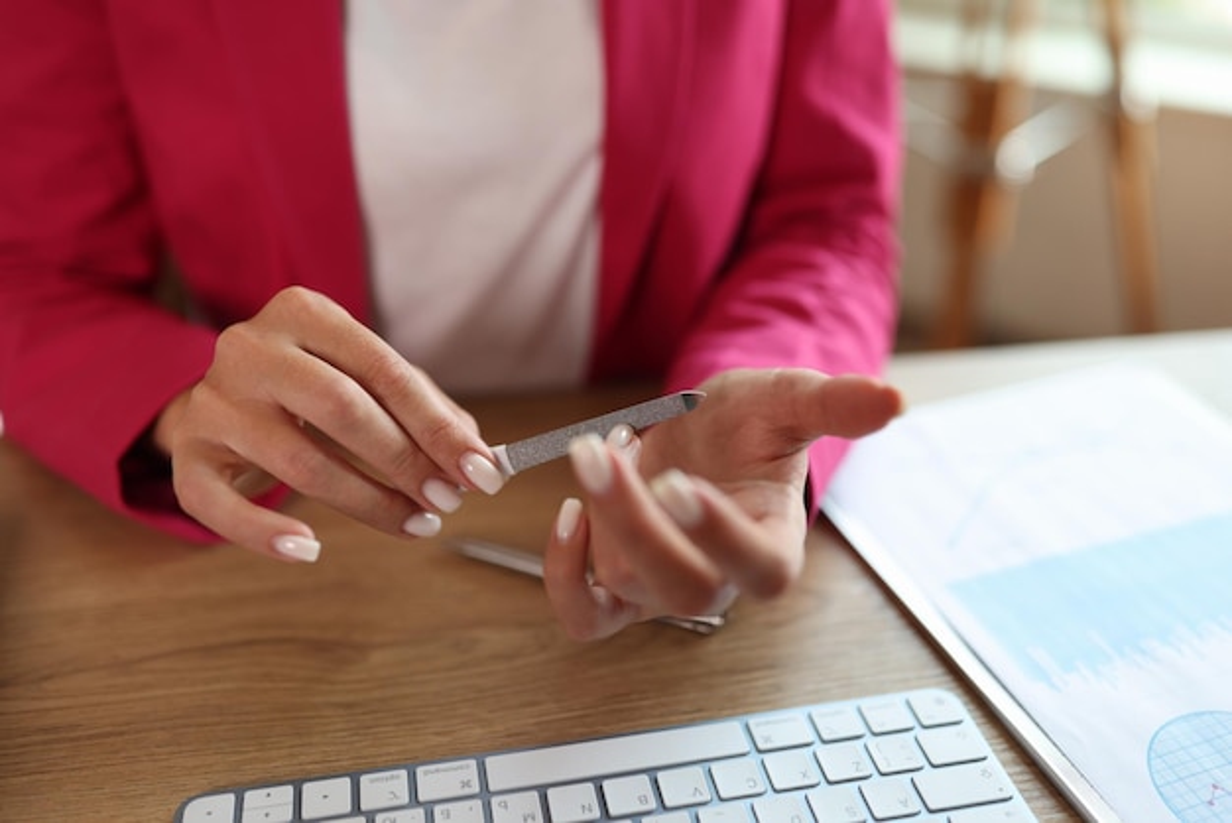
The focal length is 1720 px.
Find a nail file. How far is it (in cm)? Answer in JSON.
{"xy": [595, 426], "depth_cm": 62.2}
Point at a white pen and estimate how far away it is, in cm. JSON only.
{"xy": [536, 569], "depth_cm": 70.5}
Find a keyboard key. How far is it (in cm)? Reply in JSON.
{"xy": [615, 755], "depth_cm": 61.8}
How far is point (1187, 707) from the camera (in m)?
0.638
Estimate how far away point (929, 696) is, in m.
0.648
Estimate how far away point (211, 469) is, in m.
0.660
